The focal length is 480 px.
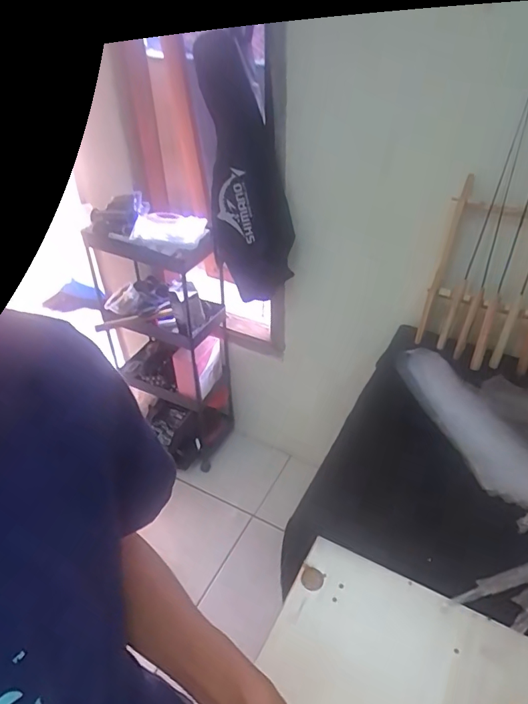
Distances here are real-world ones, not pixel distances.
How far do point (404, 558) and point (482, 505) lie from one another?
0.560ft

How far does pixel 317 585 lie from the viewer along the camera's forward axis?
72.2cm

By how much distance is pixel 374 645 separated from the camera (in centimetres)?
66.7

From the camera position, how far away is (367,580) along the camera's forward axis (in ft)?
2.379

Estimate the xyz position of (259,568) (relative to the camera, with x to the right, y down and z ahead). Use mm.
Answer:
(-13, 668, 1487)

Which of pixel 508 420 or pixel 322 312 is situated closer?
pixel 508 420

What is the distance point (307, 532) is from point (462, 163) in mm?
662

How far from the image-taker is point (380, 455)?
0.859m

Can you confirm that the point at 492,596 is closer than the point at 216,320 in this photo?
Yes

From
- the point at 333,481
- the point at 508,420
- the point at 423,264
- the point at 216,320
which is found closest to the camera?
the point at 333,481

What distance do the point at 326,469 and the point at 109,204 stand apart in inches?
36.20

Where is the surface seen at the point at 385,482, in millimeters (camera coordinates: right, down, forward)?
(210, 226, 834)

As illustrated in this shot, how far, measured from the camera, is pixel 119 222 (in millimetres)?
1243

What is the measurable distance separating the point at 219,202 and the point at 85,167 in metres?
0.434

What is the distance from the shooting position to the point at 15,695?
0.774ft

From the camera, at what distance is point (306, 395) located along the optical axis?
5.406ft

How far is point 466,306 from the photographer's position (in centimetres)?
103.3

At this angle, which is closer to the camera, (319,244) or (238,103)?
(238,103)

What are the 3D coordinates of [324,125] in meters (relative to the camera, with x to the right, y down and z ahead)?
(0.132, -0.495, 1.057)

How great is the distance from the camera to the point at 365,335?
138.0 cm

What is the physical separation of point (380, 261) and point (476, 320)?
0.860 ft

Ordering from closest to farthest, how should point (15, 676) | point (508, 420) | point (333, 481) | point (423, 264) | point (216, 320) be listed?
point (15, 676), point (333, 481), point (508, 420), point (423, 264), point (216, 320)

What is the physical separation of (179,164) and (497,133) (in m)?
1.084
